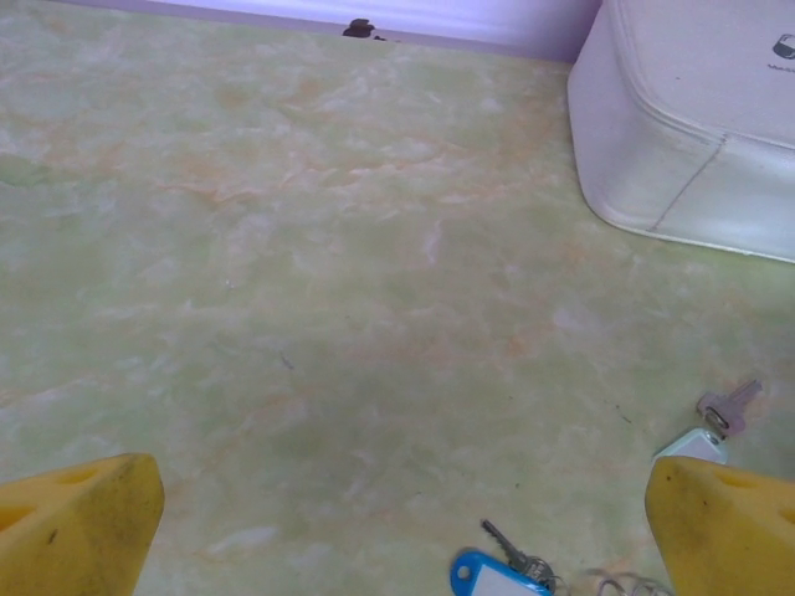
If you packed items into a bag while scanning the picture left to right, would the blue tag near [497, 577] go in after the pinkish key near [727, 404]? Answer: No
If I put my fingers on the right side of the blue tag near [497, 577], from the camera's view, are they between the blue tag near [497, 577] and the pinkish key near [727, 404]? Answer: Yes
